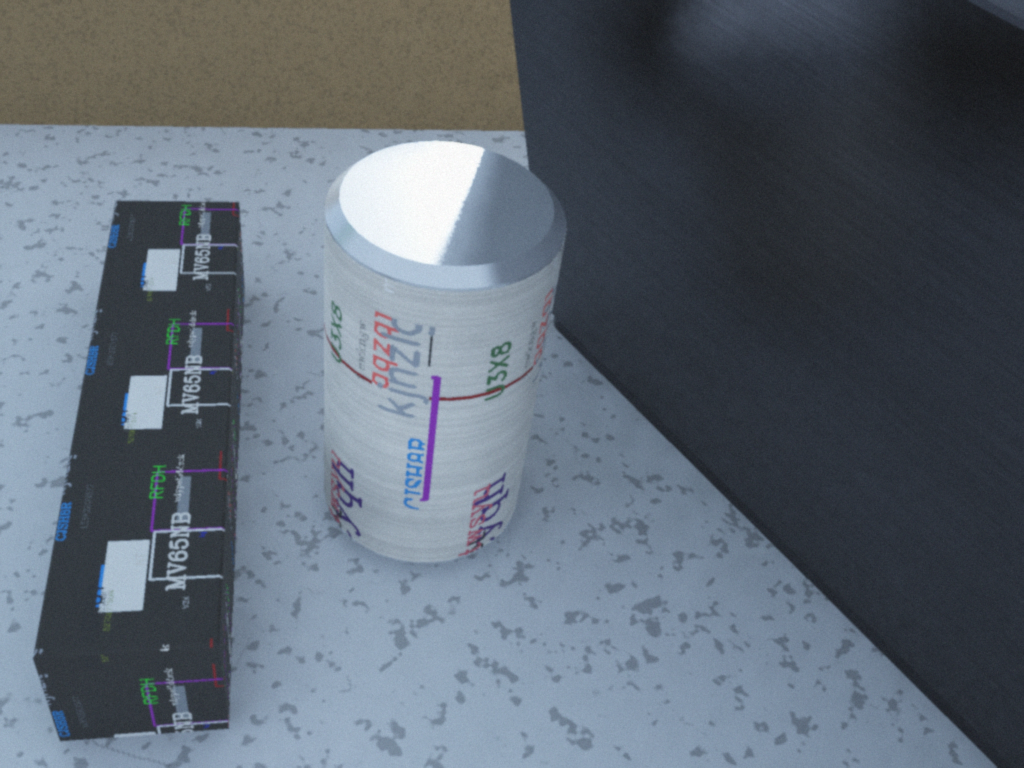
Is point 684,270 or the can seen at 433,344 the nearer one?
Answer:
the can seen at 433,344
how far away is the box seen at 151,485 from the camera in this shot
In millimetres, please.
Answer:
318 mm
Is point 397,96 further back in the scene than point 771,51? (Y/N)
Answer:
Y
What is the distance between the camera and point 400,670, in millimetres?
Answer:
333 mm
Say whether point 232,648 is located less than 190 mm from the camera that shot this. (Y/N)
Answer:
N
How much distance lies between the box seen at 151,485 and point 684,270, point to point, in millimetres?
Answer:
169 mm
